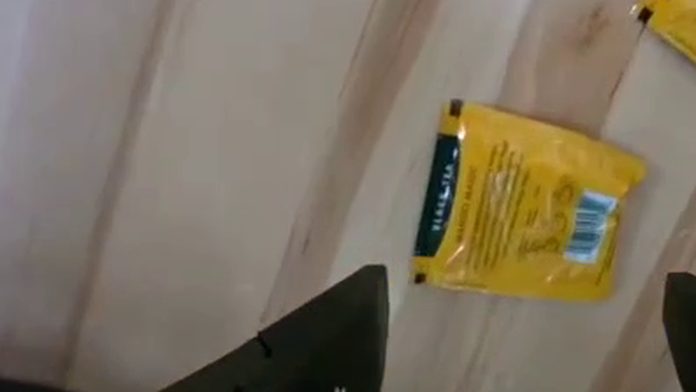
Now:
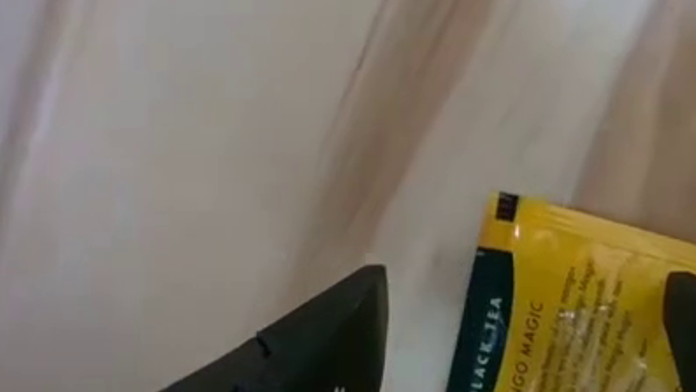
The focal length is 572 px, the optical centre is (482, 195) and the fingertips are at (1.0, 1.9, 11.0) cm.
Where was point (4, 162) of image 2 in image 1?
[125, 133]
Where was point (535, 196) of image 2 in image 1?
[473, 101]
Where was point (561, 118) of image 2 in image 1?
[484, 65]
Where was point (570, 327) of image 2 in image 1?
[494, 181]
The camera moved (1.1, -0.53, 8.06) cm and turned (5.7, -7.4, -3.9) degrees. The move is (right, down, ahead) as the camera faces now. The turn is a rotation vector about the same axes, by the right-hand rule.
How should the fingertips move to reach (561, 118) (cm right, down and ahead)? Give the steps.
In image 1: (484, 65)
Lens distortion: small
With the camera's turn undone = (484, 65) rotated by (-5.7, 7.4, 3.9) degrees = (565, 126)
Shift in y = 126 − 118 = 8 px, too small to triangulate
Estimated depth ≈ 11.0 cm
Right of the camera = (x − centre x) × depth / focal length = (561 − 482) × 11.0 / 572 = 1.5 cm
Down from the camera = (y − centre y) × depth / focal length = (118 − 195) × 11.0 / 572 = -1.5 cm
Offset = (right, down, depth) − fingertips = (1.5, -1.5, 11.0) − (1.0, 1.9, 11.0) = (0.5, -3.4, 0.0) cm
If I closed now, would that point be between the fingertips? no
